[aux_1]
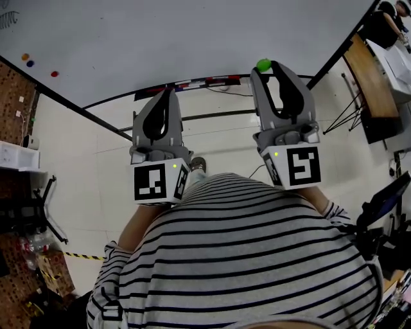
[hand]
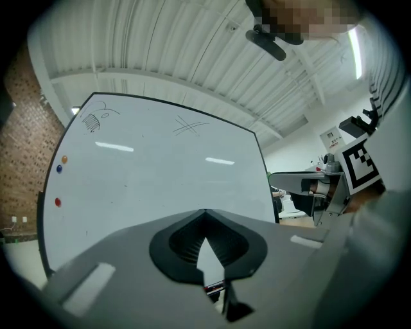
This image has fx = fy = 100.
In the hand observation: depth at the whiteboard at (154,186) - 31.2 cm
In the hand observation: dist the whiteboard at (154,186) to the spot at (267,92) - 263.5 cm
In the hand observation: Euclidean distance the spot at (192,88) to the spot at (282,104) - 225.3 cm
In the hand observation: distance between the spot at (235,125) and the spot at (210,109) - 167.5 cm
